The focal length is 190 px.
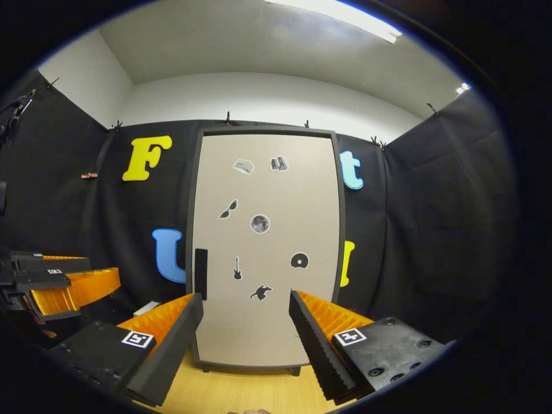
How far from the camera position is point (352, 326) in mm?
79

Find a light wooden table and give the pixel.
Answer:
(241,391)

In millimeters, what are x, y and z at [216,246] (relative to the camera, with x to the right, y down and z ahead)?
(-137, 105, 401)

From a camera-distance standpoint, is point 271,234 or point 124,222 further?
point 124,222

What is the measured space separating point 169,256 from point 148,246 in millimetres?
138

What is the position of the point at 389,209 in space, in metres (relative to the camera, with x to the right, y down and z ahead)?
(0.735, 0.009, 1.020)

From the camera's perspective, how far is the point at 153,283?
0.713 m

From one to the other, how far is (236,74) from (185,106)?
2.348ft

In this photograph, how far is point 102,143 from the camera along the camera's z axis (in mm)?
745

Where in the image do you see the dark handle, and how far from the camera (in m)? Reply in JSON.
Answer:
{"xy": [200, 273], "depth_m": 0.367}

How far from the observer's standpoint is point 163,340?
5.6cm

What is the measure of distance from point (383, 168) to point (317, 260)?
3.411 feet

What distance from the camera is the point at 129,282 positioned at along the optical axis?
67.2cm

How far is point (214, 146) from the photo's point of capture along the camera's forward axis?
0.456 meters

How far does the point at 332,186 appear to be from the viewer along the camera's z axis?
0.451m

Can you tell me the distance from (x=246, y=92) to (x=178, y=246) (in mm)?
1537

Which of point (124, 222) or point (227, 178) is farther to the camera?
point (124, 222)

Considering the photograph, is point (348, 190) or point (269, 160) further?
point (348, 190)

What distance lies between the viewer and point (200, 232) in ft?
1.331
